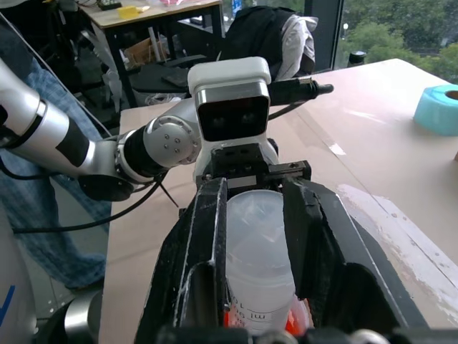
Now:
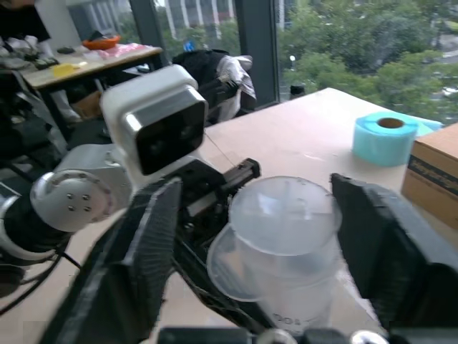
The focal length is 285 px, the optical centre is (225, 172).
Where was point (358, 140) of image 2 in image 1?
[422, 109]
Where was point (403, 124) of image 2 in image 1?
out of view
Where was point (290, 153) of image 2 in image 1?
[355, 113]
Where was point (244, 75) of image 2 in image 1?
[308, 37]
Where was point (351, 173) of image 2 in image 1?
[410, 136]
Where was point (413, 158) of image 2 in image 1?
out of view
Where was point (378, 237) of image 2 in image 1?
on the gripper
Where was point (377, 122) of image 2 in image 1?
[446, 93]
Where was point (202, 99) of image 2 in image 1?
moved
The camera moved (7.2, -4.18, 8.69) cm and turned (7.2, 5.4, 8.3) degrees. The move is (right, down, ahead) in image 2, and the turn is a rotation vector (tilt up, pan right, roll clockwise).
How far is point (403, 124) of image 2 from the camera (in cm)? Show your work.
Same point in image 1: out of view, so can't triangulate
Depth by eye ≈ 44.1 cm
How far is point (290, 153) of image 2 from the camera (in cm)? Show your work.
Same point in image 1: (355, 113)
Lens distortion: small
Without the rotation = (355, 113) rotated by (-7.2, -5.4, -8.3) degrees = (315, 136)
Disparity in x = 315 - 290 = 25 px
Pixels from centre = 315 - 225 = 90 px
Depth = (focal length * move right - pixels from centre * move ahead) / disparity = (285 * 7.2 - 90 * 8.69) / 25 = (2052 - 782.1) / 25 = 1269.9 / 25 = 50.8 cm
